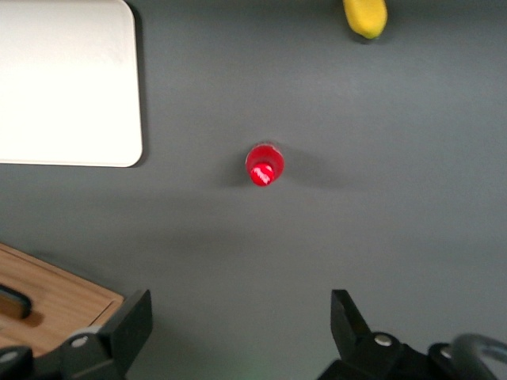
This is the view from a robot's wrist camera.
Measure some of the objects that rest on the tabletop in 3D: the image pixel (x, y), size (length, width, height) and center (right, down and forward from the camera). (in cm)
1. red bottle: [264, 163]; [4.3, 3.8, 19.1]; [1.7, -4.6, 42.4] cm

